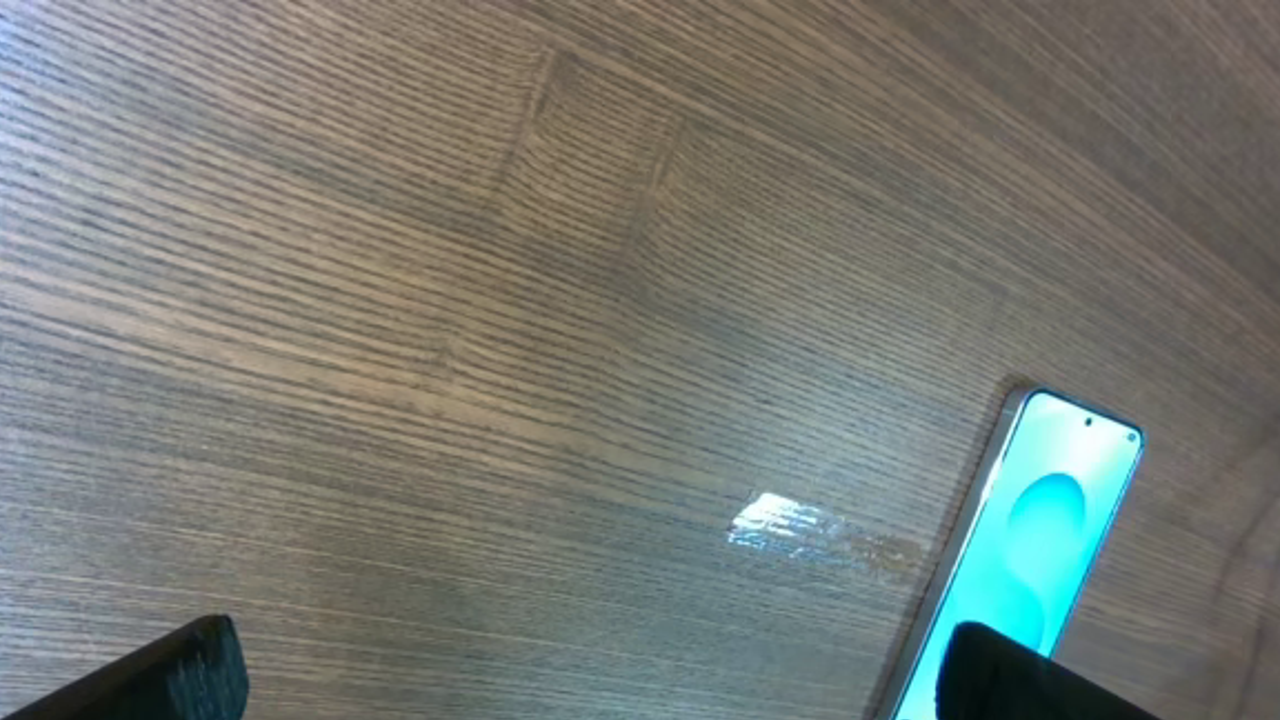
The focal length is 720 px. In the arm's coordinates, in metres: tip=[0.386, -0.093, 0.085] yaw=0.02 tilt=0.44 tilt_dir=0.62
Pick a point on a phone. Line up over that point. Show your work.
Phone: pixel (1063, 452)
Spot straight below the gripper: (462, 455)
Offset right in the picture: about 0.213 m
Offset up in the picture: about -0.018 m
Picture right, in the arm's axes = (cos(yaw), sin(yaw)) = (cos(0.02), sin(0.02)) = (1.000, 0.020)
Picture up, in the arm's axes = (-sin(yaw), cos(yaw)) = (-0.020, 1.000)
Move = offset right * picture right + offset up * picture up = 0.213 * (1.000, 0.020) + (-0.018) * (-0.020, 1.000) = (0.213, -0.014) m
Target = tip + move = (0.386, -0.093) + (0.213, -0.014) = (0.599, -0.107) m
Length of the move = sqrt(0.213^2 + (-0.014)^2) = 0.213 m
Lined up to begin with (within 0.02 m)? 0.213 >= 0.02, so no
